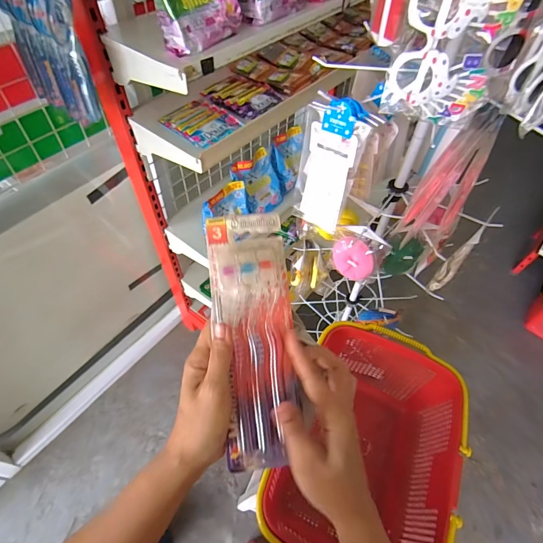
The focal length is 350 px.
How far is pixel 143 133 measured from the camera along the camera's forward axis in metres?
0.788

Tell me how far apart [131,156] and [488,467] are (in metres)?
1.584

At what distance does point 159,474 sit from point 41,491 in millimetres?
1349

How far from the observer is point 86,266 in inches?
54.44

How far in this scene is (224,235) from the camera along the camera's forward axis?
339 millimetres

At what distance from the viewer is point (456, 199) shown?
22.55 inches

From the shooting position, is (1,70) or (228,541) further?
(228,541)

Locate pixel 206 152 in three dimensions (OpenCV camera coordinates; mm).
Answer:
(-127, -235, 690)

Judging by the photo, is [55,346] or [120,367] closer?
[55,346]

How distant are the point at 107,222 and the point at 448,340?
151.6cm

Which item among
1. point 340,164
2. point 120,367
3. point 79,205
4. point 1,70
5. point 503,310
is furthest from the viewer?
point 503,310

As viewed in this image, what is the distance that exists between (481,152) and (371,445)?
2.068 ft

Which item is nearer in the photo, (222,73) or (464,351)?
(222,73)

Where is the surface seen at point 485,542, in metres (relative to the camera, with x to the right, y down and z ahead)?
(0.737, 0.933, 1.207)

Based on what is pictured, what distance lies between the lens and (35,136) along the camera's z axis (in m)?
0.736

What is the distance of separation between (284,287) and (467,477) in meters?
1.393

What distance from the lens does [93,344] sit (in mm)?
1448

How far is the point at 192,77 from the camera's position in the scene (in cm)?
57.4

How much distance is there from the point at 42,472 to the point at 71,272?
0.728 m

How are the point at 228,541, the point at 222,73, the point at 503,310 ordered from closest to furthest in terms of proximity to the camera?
1. the point at 222,73
2. the point at 228,541
3. the point at 503,310

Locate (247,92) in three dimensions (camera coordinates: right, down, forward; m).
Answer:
(-0.055, -0.411, 0.808)

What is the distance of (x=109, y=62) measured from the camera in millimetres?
677

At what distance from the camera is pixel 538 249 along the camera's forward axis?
1.857 m
